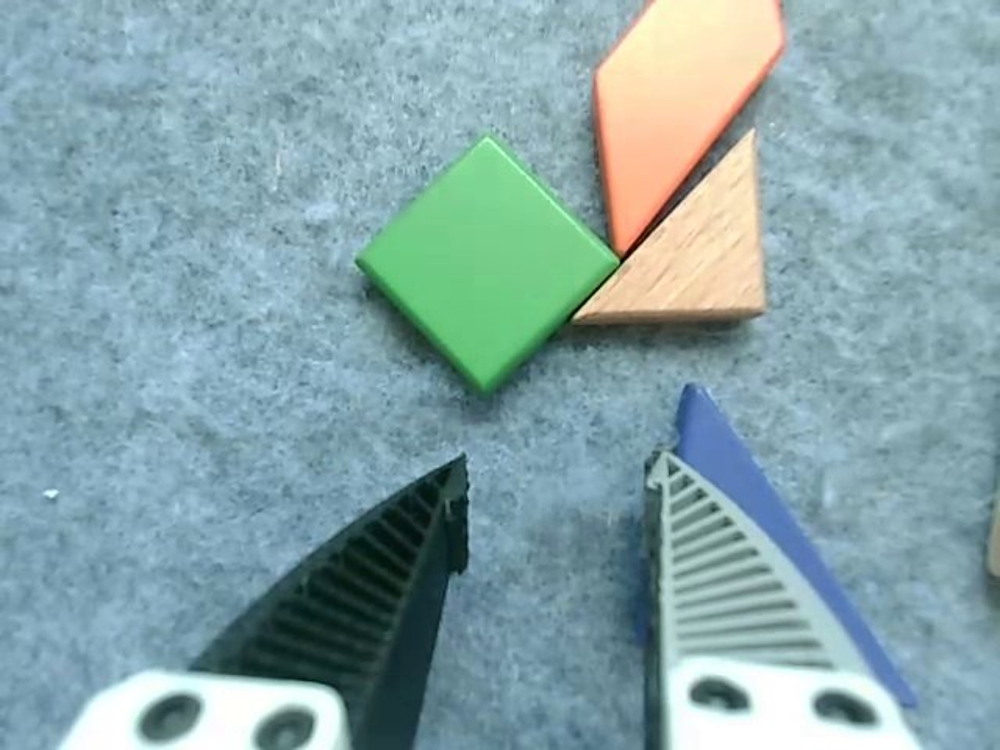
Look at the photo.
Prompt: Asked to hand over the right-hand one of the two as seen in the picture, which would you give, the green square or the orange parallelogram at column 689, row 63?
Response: the orange parallelogram

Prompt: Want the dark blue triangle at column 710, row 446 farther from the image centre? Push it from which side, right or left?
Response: left

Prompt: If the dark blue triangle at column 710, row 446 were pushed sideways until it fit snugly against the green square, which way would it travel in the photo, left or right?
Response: left

